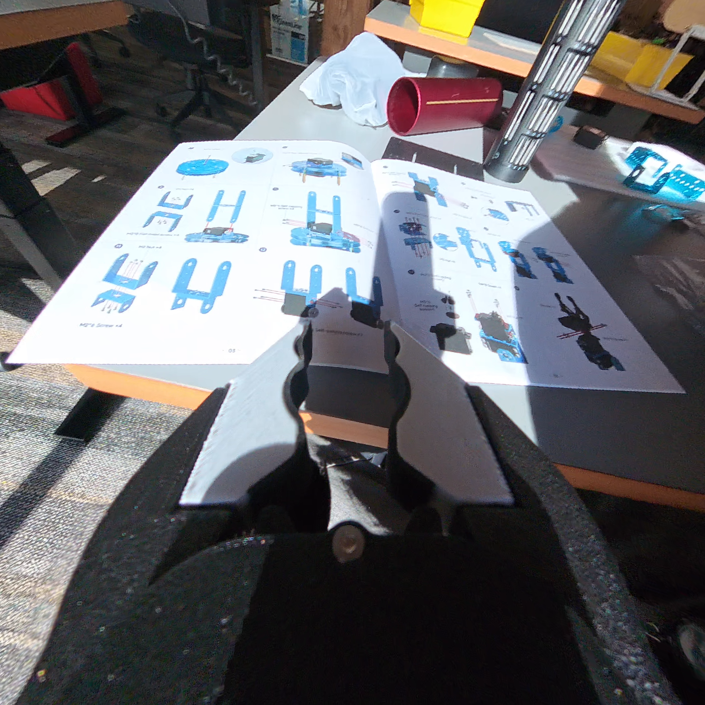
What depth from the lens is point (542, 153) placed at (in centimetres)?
47.2

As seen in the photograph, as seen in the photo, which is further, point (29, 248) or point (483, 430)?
point (29, 248)

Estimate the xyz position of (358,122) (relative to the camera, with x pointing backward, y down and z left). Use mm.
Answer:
(-401, -313, -8)

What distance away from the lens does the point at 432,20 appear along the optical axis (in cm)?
106.1

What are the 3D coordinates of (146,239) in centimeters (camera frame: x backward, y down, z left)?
(-20.5, -7.8, 14.3)

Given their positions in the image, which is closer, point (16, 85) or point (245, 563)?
point (245, 563)

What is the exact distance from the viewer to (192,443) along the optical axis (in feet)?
0.244

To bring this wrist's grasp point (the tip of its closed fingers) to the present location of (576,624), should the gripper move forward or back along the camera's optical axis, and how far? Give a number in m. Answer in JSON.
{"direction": "back", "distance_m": 0.110}

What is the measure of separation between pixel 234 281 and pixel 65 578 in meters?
0.896

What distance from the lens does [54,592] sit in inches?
24.82

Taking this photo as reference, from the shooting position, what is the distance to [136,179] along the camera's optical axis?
59.36 inches

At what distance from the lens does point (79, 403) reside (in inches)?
32.34

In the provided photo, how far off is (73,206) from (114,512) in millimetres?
1858

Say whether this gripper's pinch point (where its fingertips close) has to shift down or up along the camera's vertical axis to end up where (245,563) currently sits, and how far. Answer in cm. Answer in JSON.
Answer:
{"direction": "down", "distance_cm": 4.9}

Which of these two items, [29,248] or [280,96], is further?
[29,248]

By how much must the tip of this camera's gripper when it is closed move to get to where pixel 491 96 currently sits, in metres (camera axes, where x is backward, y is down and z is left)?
(-0.296, -0.374, -0.211)

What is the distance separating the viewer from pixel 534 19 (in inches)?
57.87

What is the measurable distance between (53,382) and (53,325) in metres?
1.020

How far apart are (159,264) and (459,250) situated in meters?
0.234

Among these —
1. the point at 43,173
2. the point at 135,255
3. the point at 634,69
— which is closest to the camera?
the point at 135,255

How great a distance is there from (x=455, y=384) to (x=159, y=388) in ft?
0.490

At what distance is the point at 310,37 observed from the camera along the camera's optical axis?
307.1cm

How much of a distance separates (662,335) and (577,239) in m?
0.135

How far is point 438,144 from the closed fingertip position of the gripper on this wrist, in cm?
40.7

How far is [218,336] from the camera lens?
16.4cm

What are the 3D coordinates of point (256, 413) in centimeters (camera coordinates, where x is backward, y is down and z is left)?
(-8.3, 1.7, 2.7)

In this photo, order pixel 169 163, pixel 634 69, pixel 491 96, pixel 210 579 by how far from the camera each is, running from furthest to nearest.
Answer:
pixel 634 69
pixel 491 96
pixel 169 163
pixel 210 579
